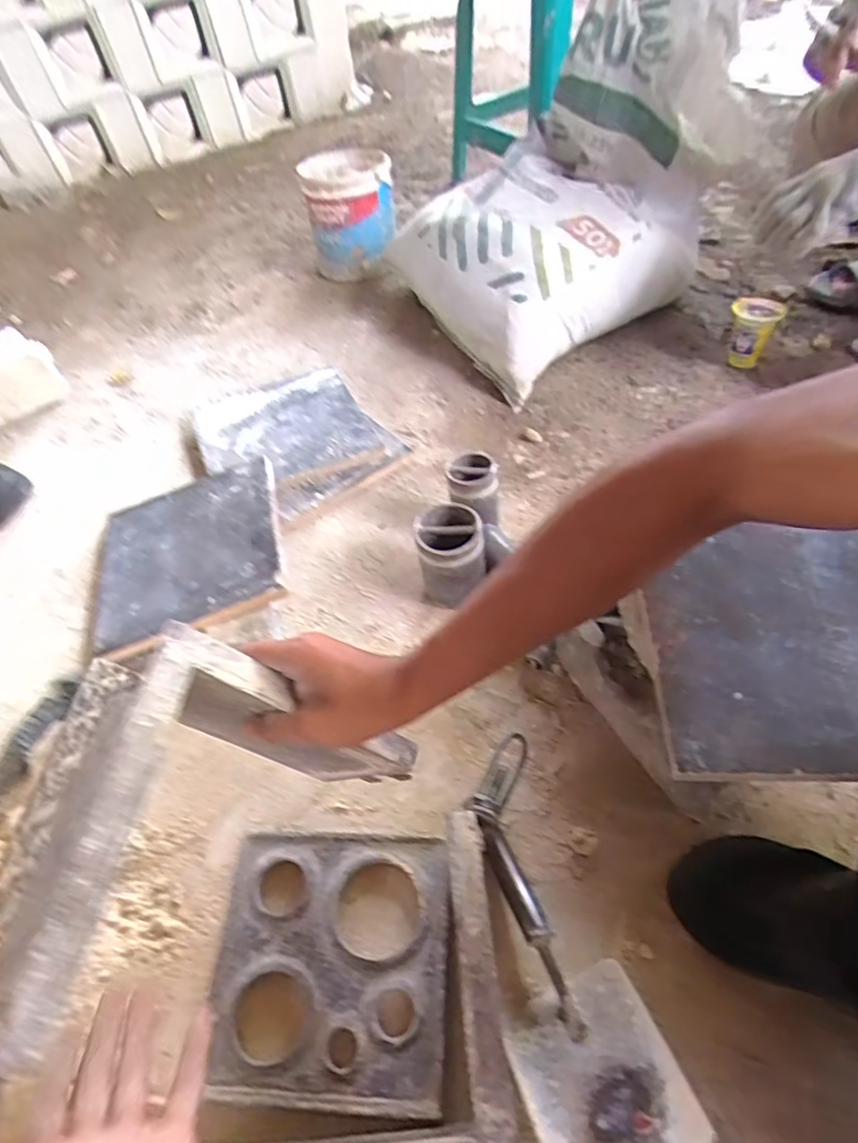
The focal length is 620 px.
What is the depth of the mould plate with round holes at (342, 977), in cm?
53.7
